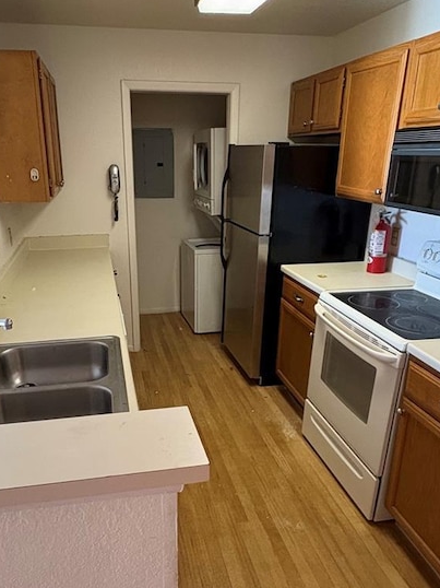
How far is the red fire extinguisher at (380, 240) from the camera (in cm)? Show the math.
Opposite edges: (382, 213), (375, 274)
True span: about 36.8 cm
Span in the image = sqrt((382 - 375)^2 + (274 - 213)^2) = 61 px
Focal length: about 450 px
Depth = focal length * true span / span in the image = 450 * 36.8 / 61 = 271.5 cm
